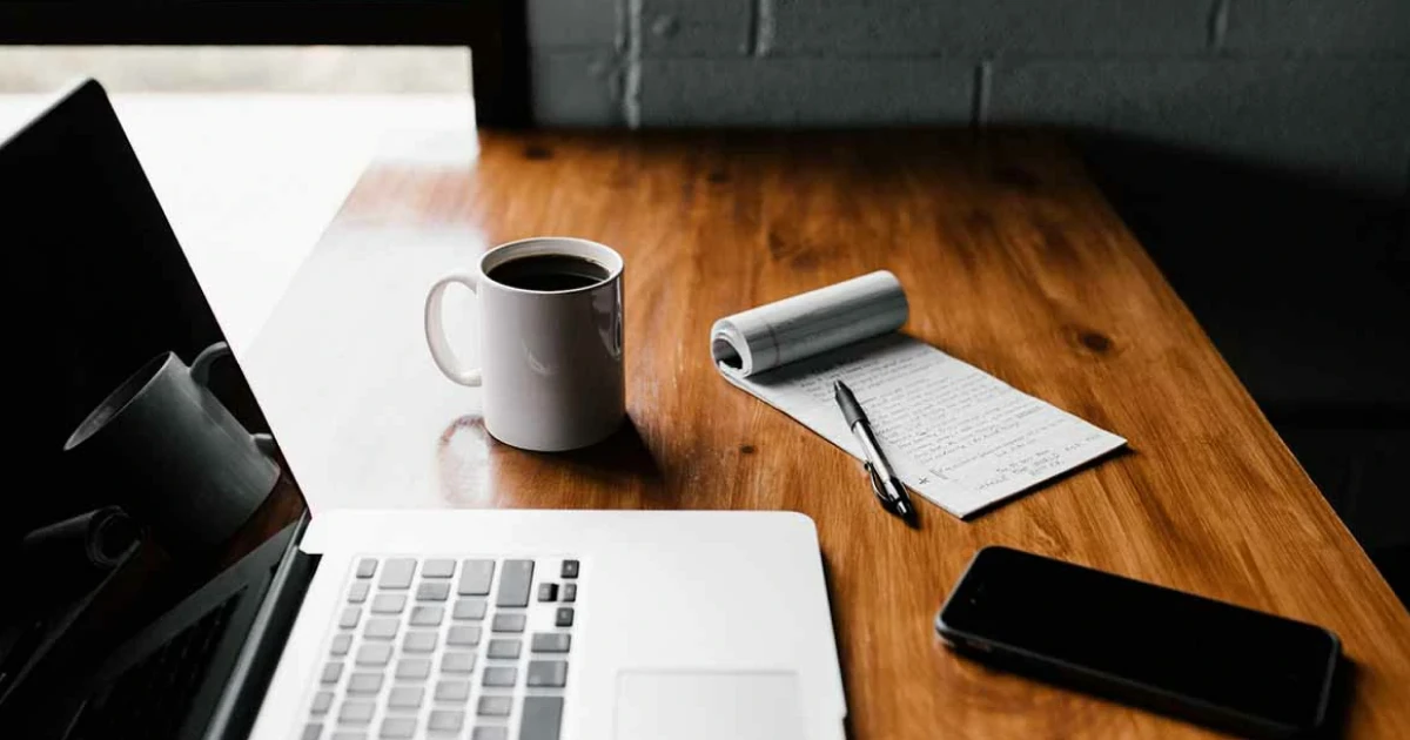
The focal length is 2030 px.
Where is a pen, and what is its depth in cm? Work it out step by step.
Location: (874, 457)
Edge pixels: (834, 381), (912, 526)
Size in pixels = sqrt((912 - 834)^2 + (526 - 381)^2) = 165 px
Real size: about 7.8 cm
Distance = focal length * real size / size in pixels = 2030 * 7.8 / 165 = 96.0 cm
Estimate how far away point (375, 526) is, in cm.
92.1
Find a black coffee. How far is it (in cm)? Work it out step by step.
Location: (549, 273)
Edge pixels: (489, 274), (606, 273)
Size in pixels = sqrt((606 - 489)^2 + (274 - 273)^2) = 117 px
Real size: about 5.7 cm
Distance = focal length * real size / size in pixels = 2030 * 5.7 / 117 = 98.9 cm
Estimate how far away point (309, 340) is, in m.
1.10
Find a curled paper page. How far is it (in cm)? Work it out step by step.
Location: (808, 324)
Edge pixels: (711, 354), (904, 295)
Size in pixels = sqrt((904 - 711)^2 + (354 - 295)^2) = 202 px
Real size: about 10.8 cm
Distance = focal length * real size / size in pixels = 2030 * 10.8 / 202 = 108.5 cm
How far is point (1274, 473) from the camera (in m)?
0.98
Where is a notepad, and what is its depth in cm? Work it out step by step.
Location: (902, 395)
Edge pixels: (727, 316), (1069, 468)
Size in pixels = sqrt((1069 - 727)^2 + (468 - 316)^2) = 374 px
Real size: about 19.3 cm
Distance = focal length * real size / size in pixels = 2030 * 19.3 / 374 = 104.8 cm
